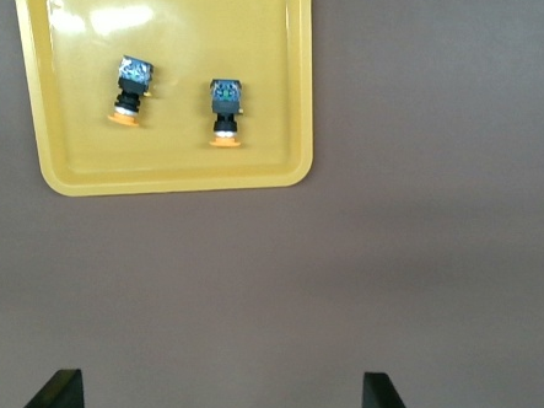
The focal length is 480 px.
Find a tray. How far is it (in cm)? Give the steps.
Position in the image: (203, 17)
Edge pixels: (27, 80), (310, 72)
Span in the image = sqrt((310 - 27)^2 + (80 - 72)^2) = 283 px
True span: about 33.4 cm
Distance from the camera = focal length * true span / span in the image = 480 * 33.4 / 283 = 56.7 cm
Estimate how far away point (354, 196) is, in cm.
63.5
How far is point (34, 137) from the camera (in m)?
0.59
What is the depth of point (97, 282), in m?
0.65
